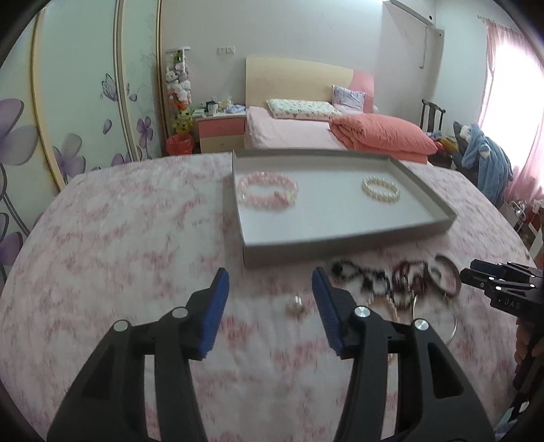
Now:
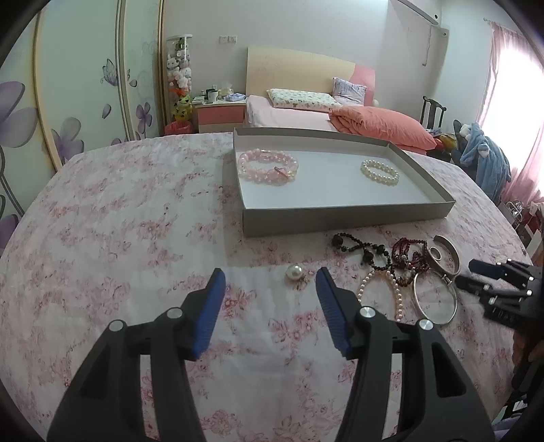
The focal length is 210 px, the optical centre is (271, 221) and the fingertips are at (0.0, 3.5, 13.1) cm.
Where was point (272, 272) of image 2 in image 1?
[273, 303]
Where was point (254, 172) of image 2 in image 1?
[253, 199]
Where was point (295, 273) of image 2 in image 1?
[295, 305]
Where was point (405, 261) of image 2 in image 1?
[405, 285]
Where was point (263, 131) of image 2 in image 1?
[262, 152]
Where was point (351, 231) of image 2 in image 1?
[351, 256]
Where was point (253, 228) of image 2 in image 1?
[254, 261]
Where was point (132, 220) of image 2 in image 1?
[135, 250]
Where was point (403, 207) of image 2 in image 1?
[403, 230]
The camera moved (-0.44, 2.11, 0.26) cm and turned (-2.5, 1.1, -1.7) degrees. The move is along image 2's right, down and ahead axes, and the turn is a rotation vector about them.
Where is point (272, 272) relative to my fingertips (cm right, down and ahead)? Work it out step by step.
Same point in image 1: (273, 303)
Lens distortion: too large to triangulate
Estimated depth ≈ 17.0 cm
Right of the camera = (x − centre x) × depth / focal length = (272 − 271) × 17.0 / 210 = 0.1 cm
Down from the camera = (y − centre y) × depth / focal length = (272 − 221) × 17.0 / 210 = 4.1 cm
From the fingertips = (right, down, depth) − fingertips = (0.1, 4.1, 17.0) − (0.0, 3.5, 13.1) = (0.1, 0.6, 3.9) cm
If I closed now, would that point be between the fingertips? no
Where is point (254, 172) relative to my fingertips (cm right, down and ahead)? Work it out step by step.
Same point in image 1: (253, 199)
Lens distortion: small
Without the rotation = (253, 199) rotated by (2.5, -1.1, 1.7) degrees = (250, 189)
Disparity in y = 189 − 172 = 17 px
Pixels from centre = 189 − 221 = -32 px
Depth = (focal length × move down − pixels from centre × move ahead) / disparity = (210 × 2.11 − (-32) × 0.26) / 17 = (443.1 − (-8.32)) / 17 = 451.42 / 17 = 26.6 cm
Right of the camera = (x − centre x) × depth / focal length = (254 − 271) × 26.6 / 210 = -2.2 cm
Down from the camera = (y − centre y) × depth / focal length = (172 − 221) × 26.6 / 210 = -6.2 cm
From the fingertips = (right, down, depth) − fingertips = (-2.2, -6.2, 26.6) − (0.0, 3.5, 13.1) = (-2.2, -9.7, 13.5) cm
If I closed now, would that point be between the fingertips? no
